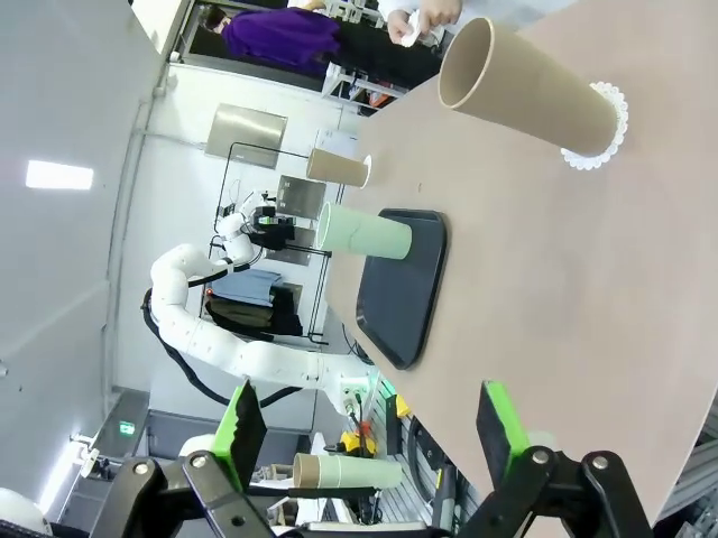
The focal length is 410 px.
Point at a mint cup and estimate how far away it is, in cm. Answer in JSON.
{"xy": [348, 230], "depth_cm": 67.1}
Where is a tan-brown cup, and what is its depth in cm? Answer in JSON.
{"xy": [497, 79], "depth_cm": 26.0}
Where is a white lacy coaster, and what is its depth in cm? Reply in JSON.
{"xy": [581, 163], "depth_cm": 35.6}
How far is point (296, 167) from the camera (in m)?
4.289
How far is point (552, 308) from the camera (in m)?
0.372
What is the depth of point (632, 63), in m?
0.288
